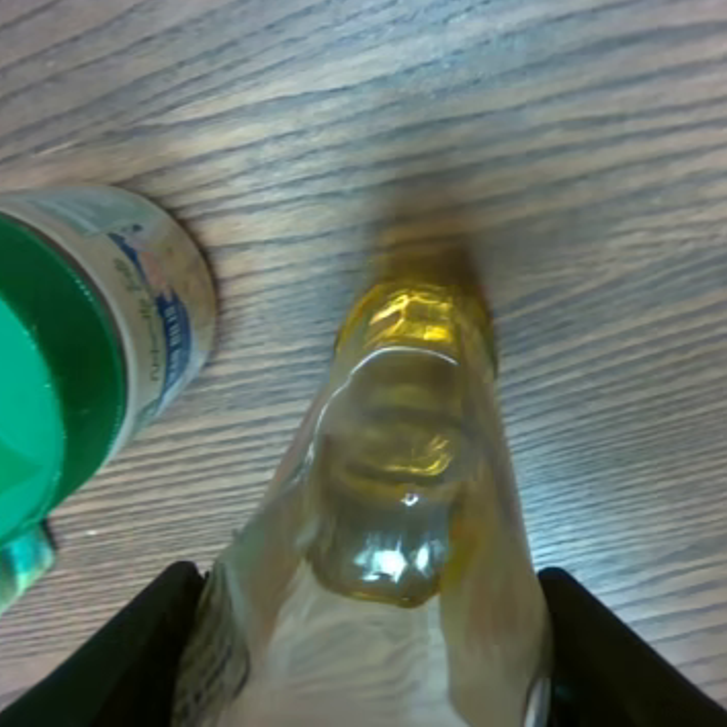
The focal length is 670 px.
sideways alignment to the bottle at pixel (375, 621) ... left 0.1 cm
